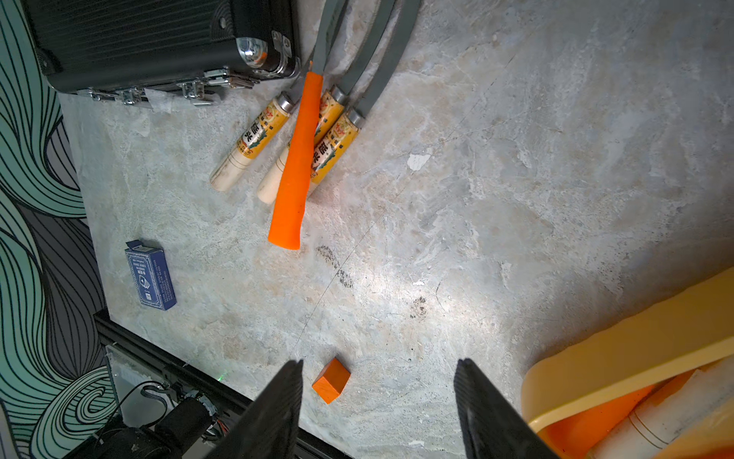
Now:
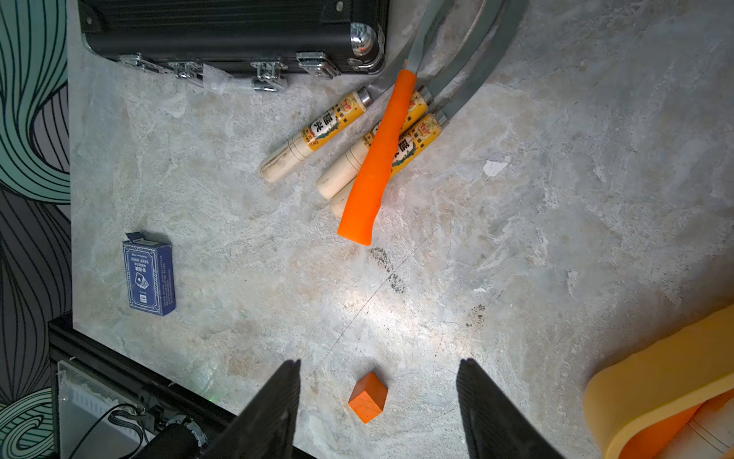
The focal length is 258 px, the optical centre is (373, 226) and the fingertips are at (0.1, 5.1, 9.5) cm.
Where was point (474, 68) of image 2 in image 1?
[382, 58]
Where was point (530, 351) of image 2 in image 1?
[472, 341]
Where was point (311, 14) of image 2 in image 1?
[203, 34]
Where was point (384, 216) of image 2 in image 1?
[324, 215]
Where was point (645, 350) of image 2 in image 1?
[585, 341]
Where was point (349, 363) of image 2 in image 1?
[315, 350]
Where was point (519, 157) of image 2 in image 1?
[441, 148]
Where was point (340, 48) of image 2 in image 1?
[238, 63]
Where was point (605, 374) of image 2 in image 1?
[544, 364]
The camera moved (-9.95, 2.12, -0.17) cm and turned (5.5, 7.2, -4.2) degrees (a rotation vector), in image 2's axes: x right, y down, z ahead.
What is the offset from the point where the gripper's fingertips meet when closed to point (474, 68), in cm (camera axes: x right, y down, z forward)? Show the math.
In image 1: (382, 58)
Lens distortion: small
Corrected for the turn = (382, 58) rotated by (-5.5, -7.2, 4.2) degrees = (361, 91)
Disparity in x = 361 − 474 = -113 px
Pixels from centre = 361 − 373 = -12 px
Depth = (focal length × move right − pixels from centre × move ahead) ÷ disparity = (258 × (-9.95) − (-12) × (-0.17)) ÷ (-113) = (-2567.1 − 2.04) ÷ (-113) = -2569.14 ÷ (-113) = 22.7 cm
Right of the camera ≈ 8.8 cm
Down from the camera ≈ -13.0 cm
Offset = (right, down, depth) − fingertips = (8.8, -13.0, 22.7) − (0.1, 5.1, 9.5) = (8.7, -18.1, 13.2) cm
Between the fingers? no
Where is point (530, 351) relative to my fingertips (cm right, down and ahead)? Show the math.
In image 1: (472, 341)
Lens distortion: small
Corrected for the turn = (472, 341) rotated by (-5.5, -7.2, 4.2) degrees = (431, 373)
Disparity in x = 431 − 530 = -99 px
Pixels from centre = 431 − 373 = 58 px
Depth = (focal length × move right − pixels from centre × move ahead) ÷ disparity = (258 × (-9.95) − 58 × (-0.17)) ÷ (-99) = (-2567.1 − (-9.86)) ÷ (-99) = -2557.24 ÷ (-99) = 25.8 cm
Right of the camera ≈ 15.6 cm
Down from the camera ≈ 11.7 cm
Offset = (right, down, depth) − fingertips = (15.6, 11.7, 25.8) − (0.1, 5.1, 9.5) = (15.5, 6.6, 16.3) cm
Between the fingers? no
